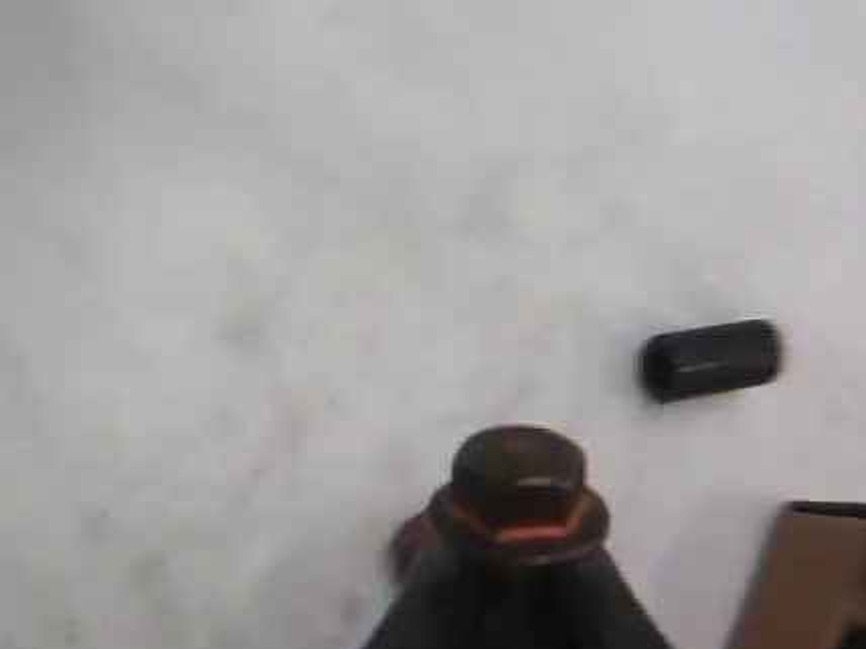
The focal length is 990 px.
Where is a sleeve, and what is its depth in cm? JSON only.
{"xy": [711, 360], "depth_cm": 24.2}
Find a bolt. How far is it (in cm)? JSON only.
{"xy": [518, 486], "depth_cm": 10.0}
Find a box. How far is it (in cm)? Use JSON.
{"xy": [780, 641], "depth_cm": 24.7}
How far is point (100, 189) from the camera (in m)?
0.194
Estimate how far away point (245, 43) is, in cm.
20.5
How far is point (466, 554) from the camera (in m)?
0.101
